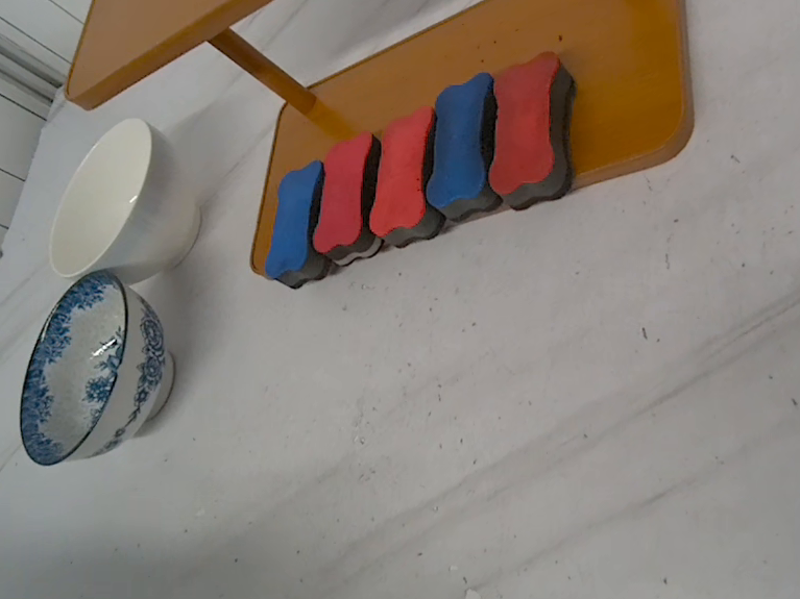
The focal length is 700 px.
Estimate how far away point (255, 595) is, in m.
0.371
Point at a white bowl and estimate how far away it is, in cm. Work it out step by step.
Location: (127, 218)
Edge pixels: (104, 268), (165, 140)
Span in pixels = sqrt((165 - 104)^2 + (268 - 140)^2) = 142 px
Real span ≈ 9.2 cm
Distance = focal length * real span / span in pixels = 700 * 9.2 / 142 = 45.4 cm
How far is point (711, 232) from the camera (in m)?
0.299
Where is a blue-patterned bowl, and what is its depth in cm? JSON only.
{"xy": [121, 370], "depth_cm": 42.1}
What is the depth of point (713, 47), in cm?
33.2
